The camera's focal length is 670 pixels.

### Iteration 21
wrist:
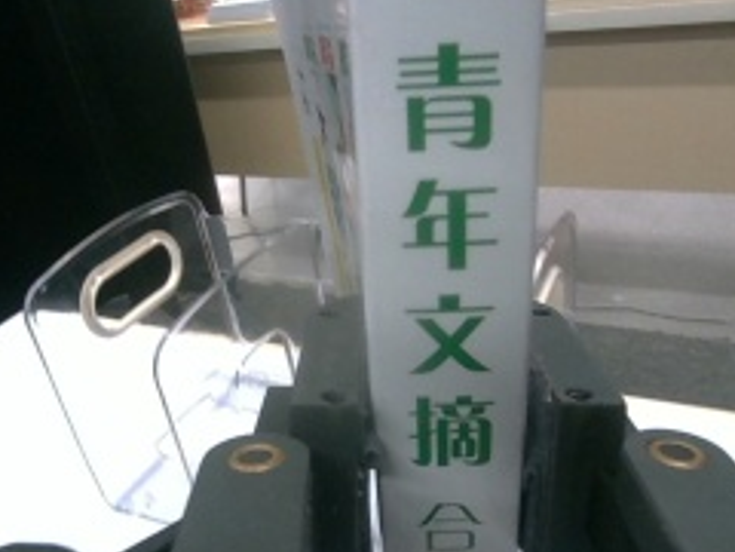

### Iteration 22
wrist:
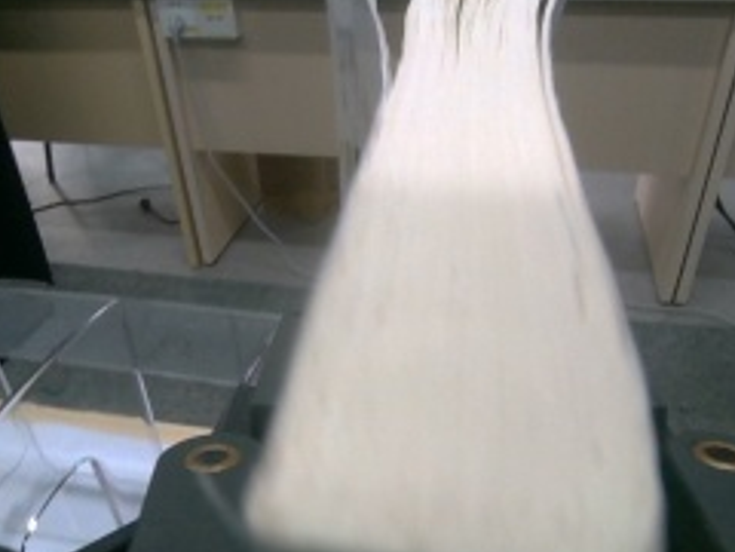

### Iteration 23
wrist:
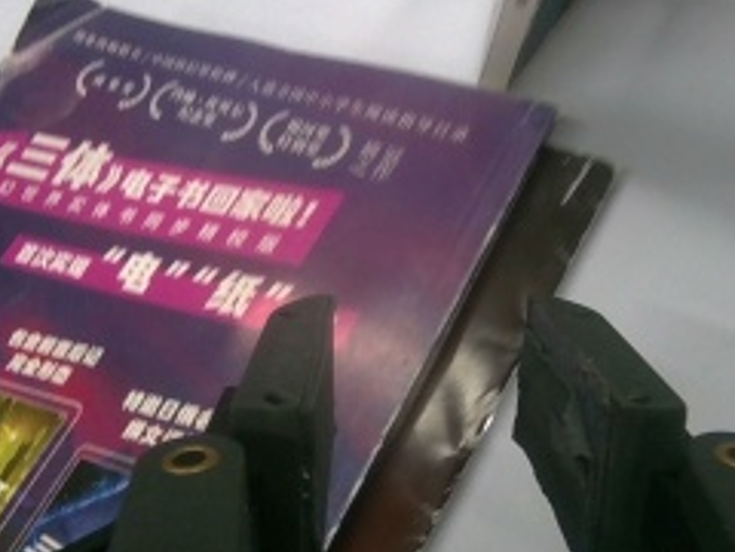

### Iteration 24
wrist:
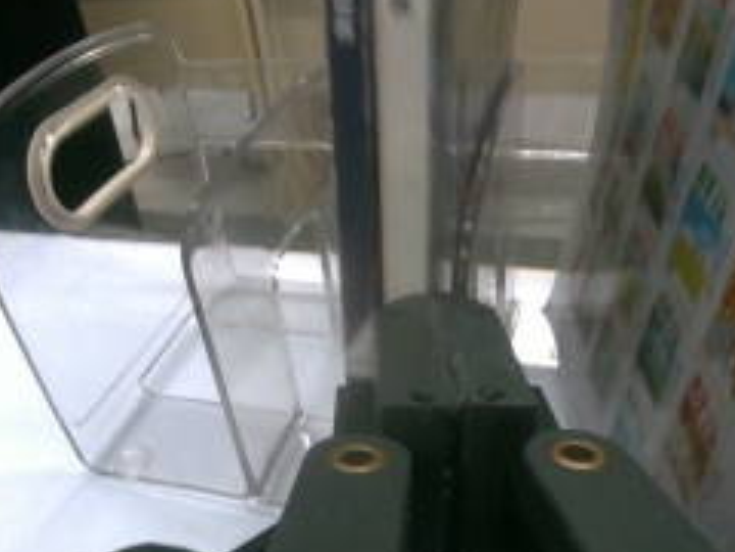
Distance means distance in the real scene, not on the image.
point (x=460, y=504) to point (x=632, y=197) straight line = 0.16 m
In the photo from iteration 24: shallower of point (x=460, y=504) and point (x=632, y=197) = Point (x=460, y=504)
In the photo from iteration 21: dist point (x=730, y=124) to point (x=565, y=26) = 0.38 m
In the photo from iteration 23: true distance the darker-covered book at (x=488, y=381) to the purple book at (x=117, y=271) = 0.10 m
